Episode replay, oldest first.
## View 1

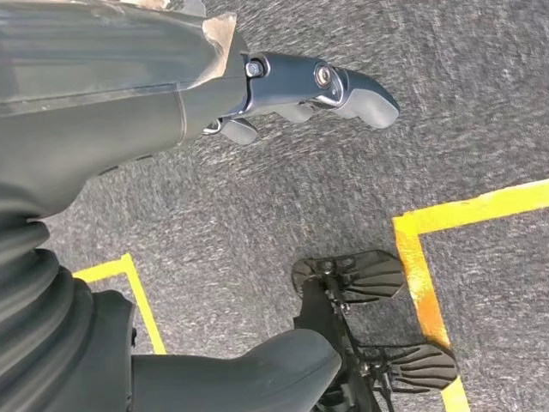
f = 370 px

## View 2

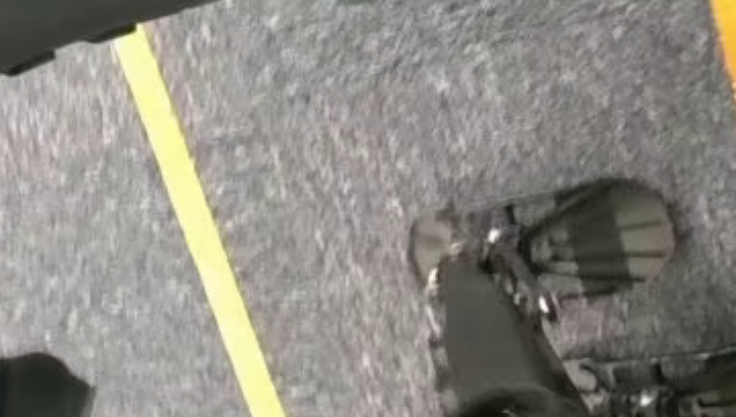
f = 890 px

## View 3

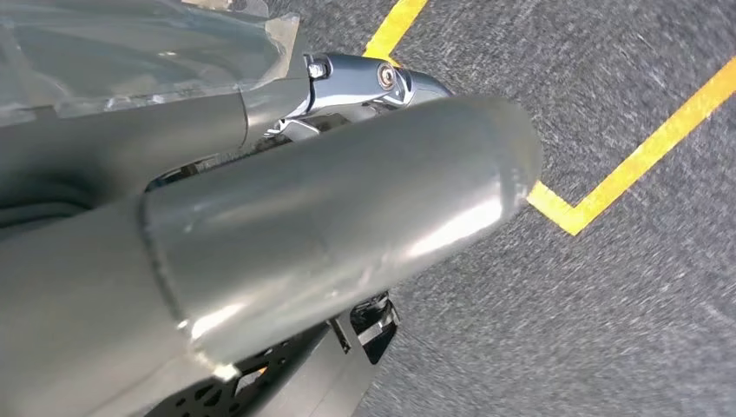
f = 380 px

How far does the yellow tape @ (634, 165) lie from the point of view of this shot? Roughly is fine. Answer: 591mm
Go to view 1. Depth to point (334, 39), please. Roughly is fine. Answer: 480mm
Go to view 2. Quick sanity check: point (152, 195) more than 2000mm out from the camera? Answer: No
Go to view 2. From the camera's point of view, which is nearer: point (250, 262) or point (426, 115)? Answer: Point (426, 115)
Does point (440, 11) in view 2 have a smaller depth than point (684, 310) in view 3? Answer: Yes
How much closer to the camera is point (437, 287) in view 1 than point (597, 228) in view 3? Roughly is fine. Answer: 143mm
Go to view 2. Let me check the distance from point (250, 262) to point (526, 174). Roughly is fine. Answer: 222mm
